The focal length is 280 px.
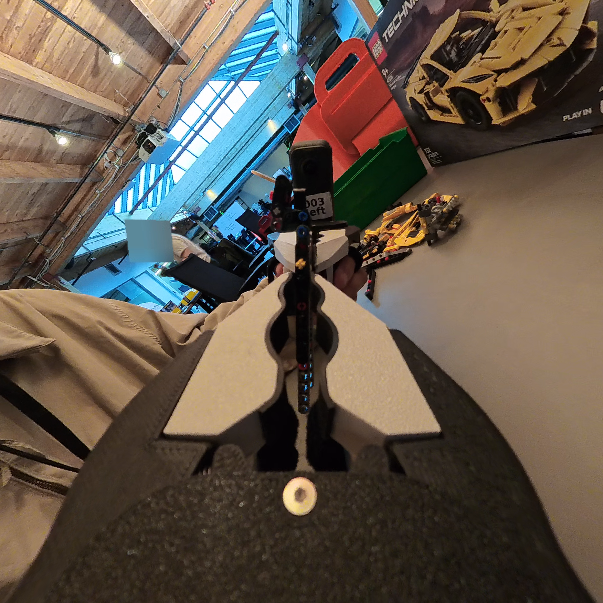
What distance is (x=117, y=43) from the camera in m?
3.371

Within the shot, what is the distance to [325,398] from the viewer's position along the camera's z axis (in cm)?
7.2

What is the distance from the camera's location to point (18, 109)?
3060 mm

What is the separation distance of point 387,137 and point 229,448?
2.559 ft

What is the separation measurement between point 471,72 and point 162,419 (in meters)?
0.516

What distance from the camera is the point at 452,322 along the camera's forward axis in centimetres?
25.4

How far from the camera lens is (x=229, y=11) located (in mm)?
3791

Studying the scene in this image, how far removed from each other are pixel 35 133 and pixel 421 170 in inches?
189.16

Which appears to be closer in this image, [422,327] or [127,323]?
[422,327]

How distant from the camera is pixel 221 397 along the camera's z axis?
0.072 meters

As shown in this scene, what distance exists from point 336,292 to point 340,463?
17.6 centimetres

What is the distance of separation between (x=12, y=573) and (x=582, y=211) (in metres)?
0.585

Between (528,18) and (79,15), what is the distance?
432.9 cm

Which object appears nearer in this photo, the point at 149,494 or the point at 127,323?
the point at 149,494

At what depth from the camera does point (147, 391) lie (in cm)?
7.4

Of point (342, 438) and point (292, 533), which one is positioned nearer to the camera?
point (292, 533)

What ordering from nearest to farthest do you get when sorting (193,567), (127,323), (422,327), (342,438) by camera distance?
(193,567) < (342,438) < (422,327) < (127,323)

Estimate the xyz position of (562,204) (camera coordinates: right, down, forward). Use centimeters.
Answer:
(24.5, -9.0, 25.9)

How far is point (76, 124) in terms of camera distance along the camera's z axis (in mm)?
3788

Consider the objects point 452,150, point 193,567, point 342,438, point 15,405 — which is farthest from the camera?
point 452,150

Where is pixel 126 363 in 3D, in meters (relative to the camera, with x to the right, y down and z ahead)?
(-0.260, 0.094, 0.414)

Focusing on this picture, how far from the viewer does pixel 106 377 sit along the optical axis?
382mm

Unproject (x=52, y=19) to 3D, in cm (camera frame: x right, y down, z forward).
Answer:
(-233.3, -263.2, 268.0)
